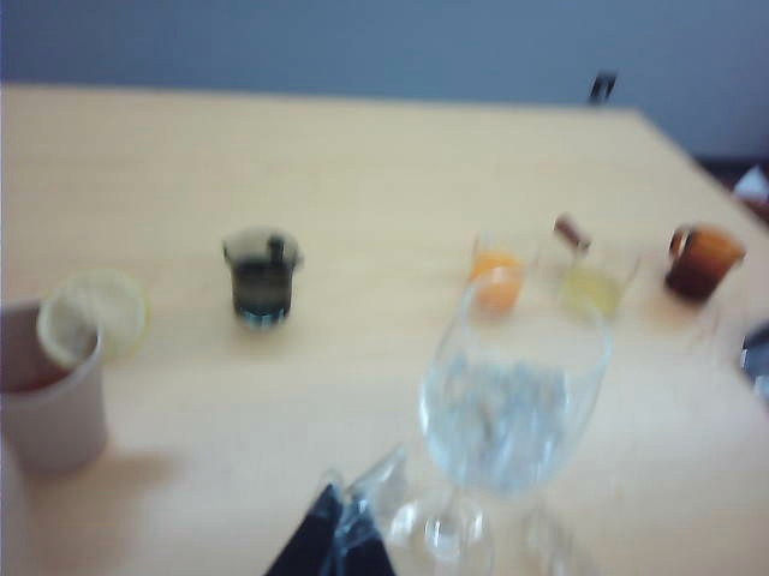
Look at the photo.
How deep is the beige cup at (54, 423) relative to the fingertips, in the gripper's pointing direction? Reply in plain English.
Only counting the approach direction, the beige cup at (54, 423) is forward of the fingertip plane by 16.6 centimeters.
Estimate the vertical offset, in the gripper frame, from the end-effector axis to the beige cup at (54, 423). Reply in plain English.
The up/down move of the end effector in its own frame that lines it up with the beige cup at (54, 423) is 13.5 centimeters down.
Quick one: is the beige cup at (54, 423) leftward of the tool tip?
Yes
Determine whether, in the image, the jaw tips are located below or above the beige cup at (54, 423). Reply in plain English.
The jaw tips appear below the beige cup at (54, 423) in the image.
